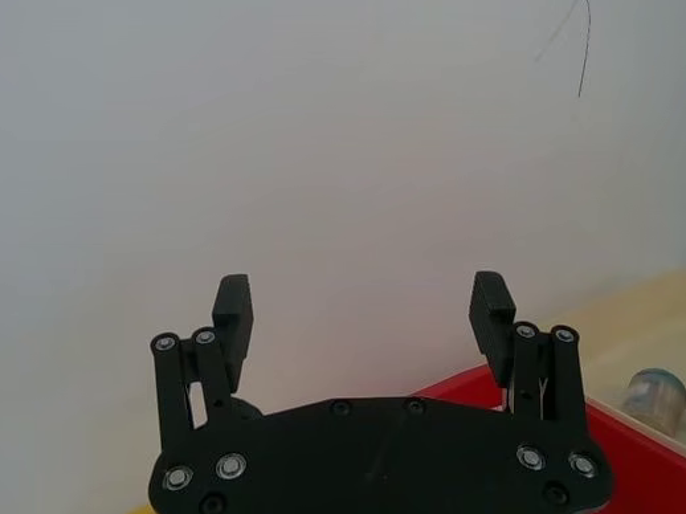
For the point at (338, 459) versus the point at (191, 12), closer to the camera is the point at (338, 459).
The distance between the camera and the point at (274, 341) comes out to 44.1 cm.
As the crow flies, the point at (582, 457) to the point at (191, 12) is 34.4 cm.
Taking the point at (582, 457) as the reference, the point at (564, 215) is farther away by 47.8 cm.
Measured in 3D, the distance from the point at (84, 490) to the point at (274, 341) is 17.7 cm.
